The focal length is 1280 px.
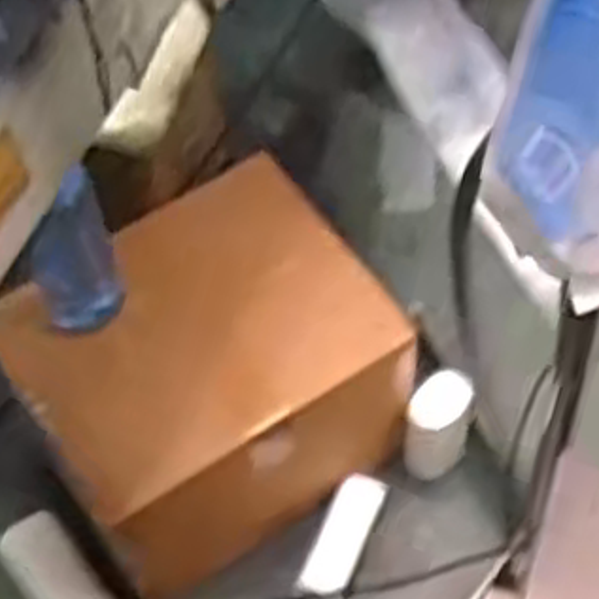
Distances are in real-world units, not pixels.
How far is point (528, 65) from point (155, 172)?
0.985m

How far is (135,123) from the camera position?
54.46 inches

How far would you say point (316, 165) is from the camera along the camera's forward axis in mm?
1673

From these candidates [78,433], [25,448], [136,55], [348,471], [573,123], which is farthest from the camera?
[25,448]

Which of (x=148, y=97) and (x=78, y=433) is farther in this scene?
(x=148, y=97)

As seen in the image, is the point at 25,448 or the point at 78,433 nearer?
the point at 78,433

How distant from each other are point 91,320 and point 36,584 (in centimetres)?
28.8

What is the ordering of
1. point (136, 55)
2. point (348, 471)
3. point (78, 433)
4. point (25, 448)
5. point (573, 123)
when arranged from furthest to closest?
point (25, 448) > point (348, 471) > point (78, 433) > point (136, 55) > point (573, 123)

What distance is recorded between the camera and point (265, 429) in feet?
3.758

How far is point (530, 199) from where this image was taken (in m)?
0.622

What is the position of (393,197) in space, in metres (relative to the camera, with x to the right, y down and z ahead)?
(0.120, -0.128, 1.634)

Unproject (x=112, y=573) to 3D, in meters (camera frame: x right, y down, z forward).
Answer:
(-0.194, 0.284, 1.317)

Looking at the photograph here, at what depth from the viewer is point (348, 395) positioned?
4.093 ft

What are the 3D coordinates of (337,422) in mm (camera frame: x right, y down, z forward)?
(37, 121, 1262)

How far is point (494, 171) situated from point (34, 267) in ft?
2.090

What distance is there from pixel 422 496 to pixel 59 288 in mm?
434

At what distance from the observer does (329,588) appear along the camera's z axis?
4.165 ft

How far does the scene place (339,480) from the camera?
4.275 feet

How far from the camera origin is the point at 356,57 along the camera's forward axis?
5.502ft

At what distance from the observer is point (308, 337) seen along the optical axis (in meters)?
1.240

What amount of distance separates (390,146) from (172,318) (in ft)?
1.713

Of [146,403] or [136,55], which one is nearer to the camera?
[136,55]

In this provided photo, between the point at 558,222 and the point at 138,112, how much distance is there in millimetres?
841
